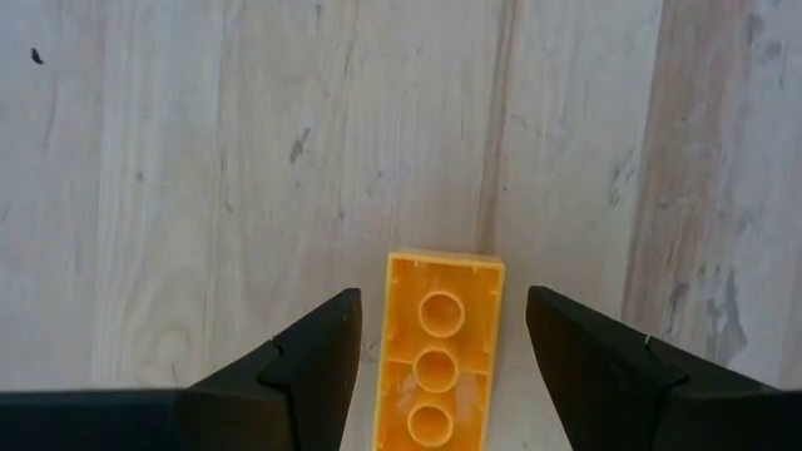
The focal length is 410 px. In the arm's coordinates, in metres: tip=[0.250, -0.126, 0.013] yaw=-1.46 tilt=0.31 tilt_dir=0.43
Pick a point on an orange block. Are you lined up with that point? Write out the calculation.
Orange block: at (437, 355)
Spot straight below the gripper: (442, 295)
Offset right in the image ≈ -0.002 m
Offset up in the image ≈ -0.017 m
Image right, in the arm's axes = (cos(yaw), sin(yaw)) = (cos(-1.46), sin(-1.46)) = (0.111, -0.994)
Image up, in the arm's axes = (-sin(yaw), cos(yaw)) = (0.994, 0.111)
Move = offset right · image right + offset up · image up = -0.002 · (0.111, -0.994) + (-0.017) · (0.994, 0.111) = (-0.017, 0.000) m
New position = tip + move = (0.250, -0.126) + (-0.017, 0.000) = (0.233, -0.126) m
Length of the move = √((-0.017)² + 0.000²) = 0.017 m
Lined up (within 0.02 m)? 0.017 < 0.02, so yes
